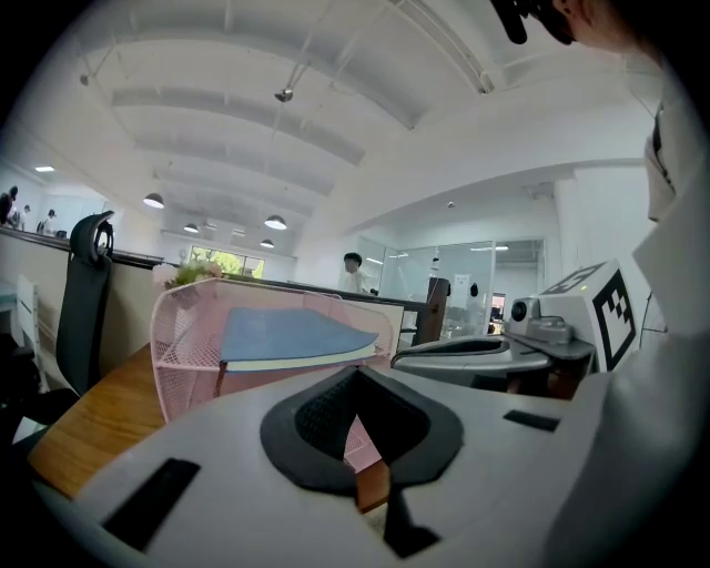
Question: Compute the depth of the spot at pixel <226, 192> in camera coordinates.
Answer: Approximately 376 centimeters

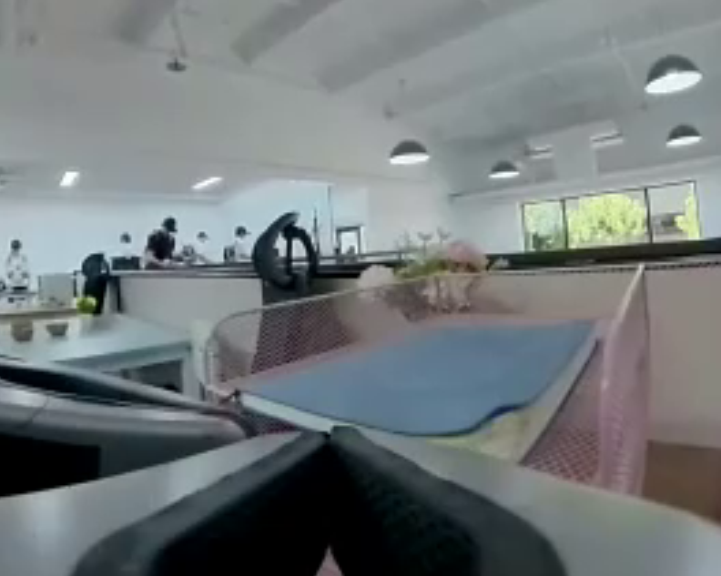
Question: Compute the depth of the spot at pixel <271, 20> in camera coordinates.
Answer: Approximately 390 centimeters

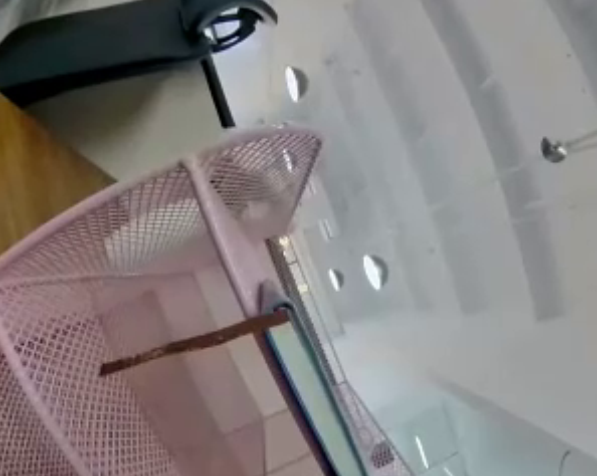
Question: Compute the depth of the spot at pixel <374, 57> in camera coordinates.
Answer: Approximately 453 centimeters

